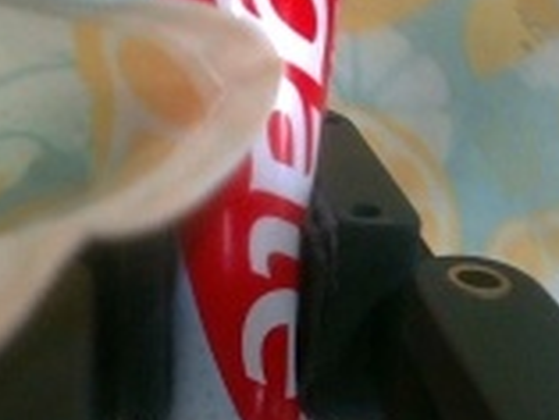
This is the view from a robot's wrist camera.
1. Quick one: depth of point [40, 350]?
approximately 0.069m
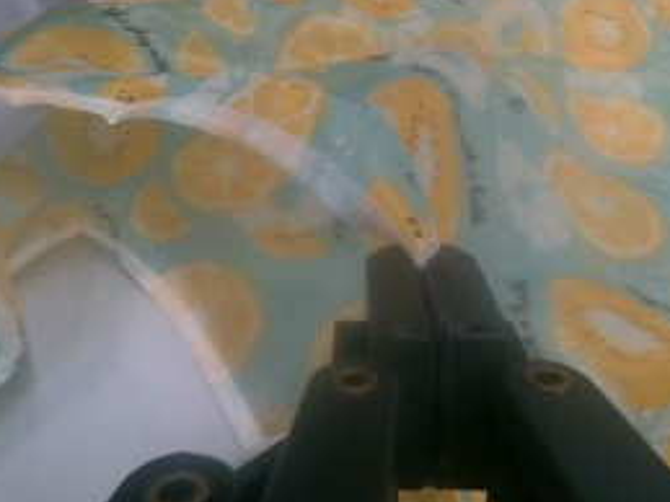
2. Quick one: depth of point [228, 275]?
approximately 0.205m
